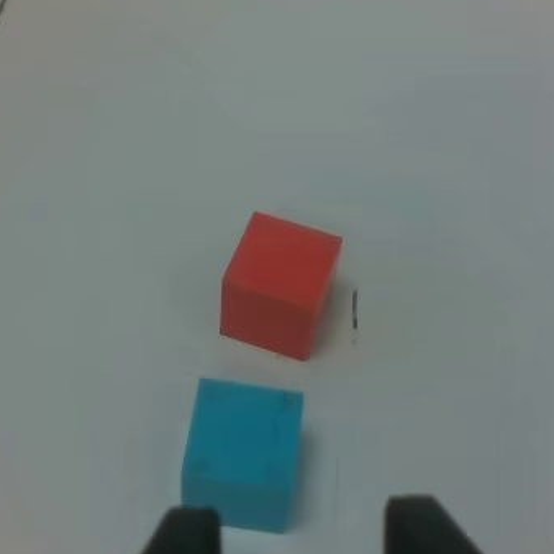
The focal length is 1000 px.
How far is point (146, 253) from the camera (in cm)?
45.9
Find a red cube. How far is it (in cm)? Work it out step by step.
Pixel: (281, 281)
Opposite edges: (257, 345), (297, 223)
Size in pixels = √((297 − 257)² + (345 − 223)²) = 128 px
True size ≈ 5.4 cm
Depth = focal length × true size / size in pixels = 1000 × 5.4 / 128 = 42.2 cm
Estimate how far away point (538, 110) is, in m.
0.542
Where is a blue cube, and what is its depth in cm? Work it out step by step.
Pixel: (243, 454)
Opposite edges: (234, 526), (254, 385)
Size in pixels = √((254 − 234)² + (526 − 385)²) = 142 px
True size ≈ 5.3 cm
Depth = focal length × true size / size in pixels = 1000 × 5.3 / 142 = 37.3 cm
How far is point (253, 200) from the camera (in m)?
0.485
